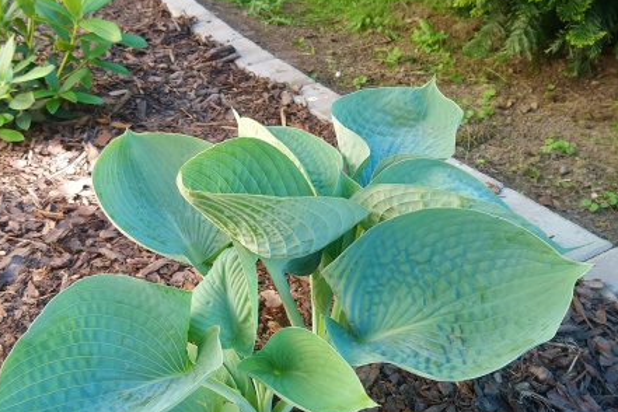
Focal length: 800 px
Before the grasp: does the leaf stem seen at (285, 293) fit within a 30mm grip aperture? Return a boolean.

true

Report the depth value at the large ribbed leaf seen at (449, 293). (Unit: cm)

67.1cm

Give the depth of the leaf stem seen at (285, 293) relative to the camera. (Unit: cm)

79.3cm

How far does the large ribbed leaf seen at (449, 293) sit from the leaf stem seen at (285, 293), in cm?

18.1cm

